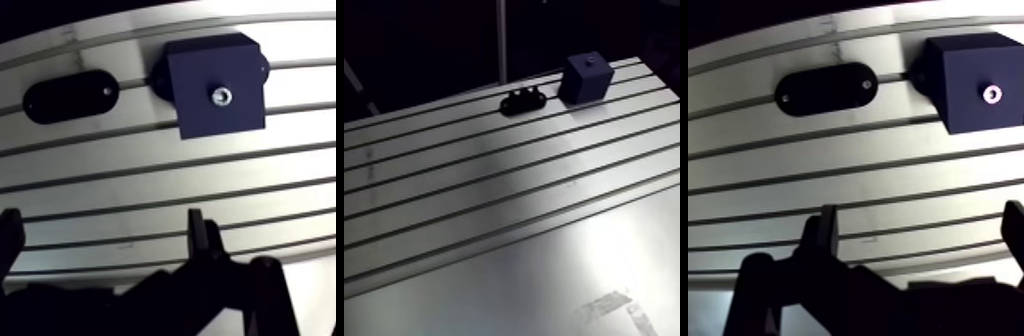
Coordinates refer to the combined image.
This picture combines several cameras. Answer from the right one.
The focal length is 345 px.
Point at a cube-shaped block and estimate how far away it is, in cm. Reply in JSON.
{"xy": [976, 79], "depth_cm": 26.4}
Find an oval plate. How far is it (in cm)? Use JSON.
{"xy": [826, 88], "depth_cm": 32.8}
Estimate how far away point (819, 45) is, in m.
0.316
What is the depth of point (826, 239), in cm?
13.3
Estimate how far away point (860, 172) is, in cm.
39.4
